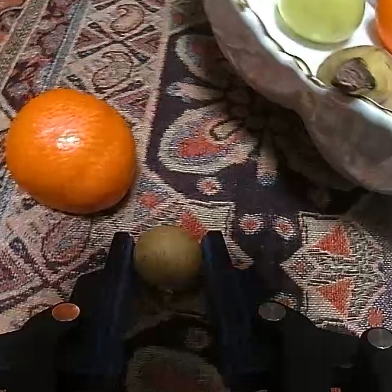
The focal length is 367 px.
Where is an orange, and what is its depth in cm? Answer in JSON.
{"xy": [69, 150], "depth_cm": 10.7}
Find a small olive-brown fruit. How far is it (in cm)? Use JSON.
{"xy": [168, 262], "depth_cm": 10.8}
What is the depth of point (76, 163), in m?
0.107
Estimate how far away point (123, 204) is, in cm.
13.8
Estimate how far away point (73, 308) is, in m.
0.081
